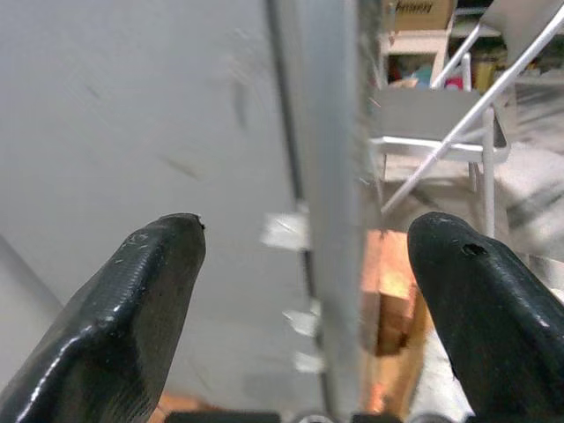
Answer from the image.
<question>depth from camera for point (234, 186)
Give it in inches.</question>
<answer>Approx. 11.2in</answer>
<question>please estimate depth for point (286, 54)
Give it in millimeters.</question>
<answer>Approx. 205mm</answer>
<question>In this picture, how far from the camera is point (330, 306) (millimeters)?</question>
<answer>Approx. 355mm</answer>
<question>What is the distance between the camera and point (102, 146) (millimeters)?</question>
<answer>Approx. 305mm</answer>
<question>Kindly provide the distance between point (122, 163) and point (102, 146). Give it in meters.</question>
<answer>Approx. 0.020m</answer>
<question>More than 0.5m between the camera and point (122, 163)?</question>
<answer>No</answer>
